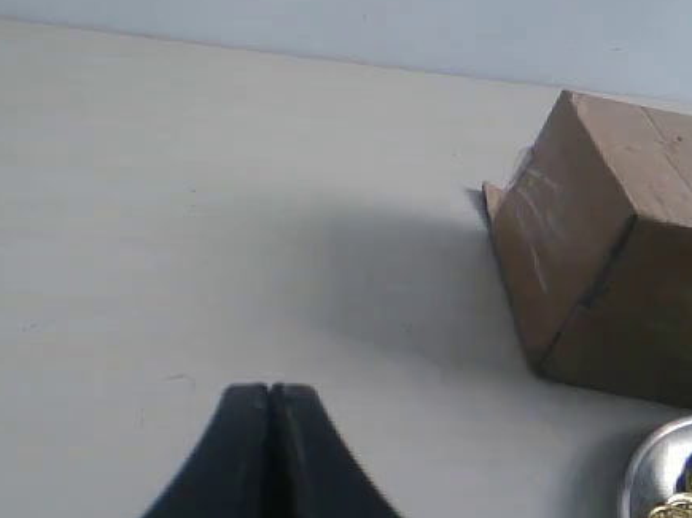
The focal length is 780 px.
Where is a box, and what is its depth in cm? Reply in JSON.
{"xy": [638, 216], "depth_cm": 34.7}
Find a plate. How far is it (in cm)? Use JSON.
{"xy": [656, 467], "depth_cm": 35.7}
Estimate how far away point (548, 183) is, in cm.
43.8
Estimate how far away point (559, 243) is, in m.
0.407
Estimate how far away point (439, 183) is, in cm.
55.6
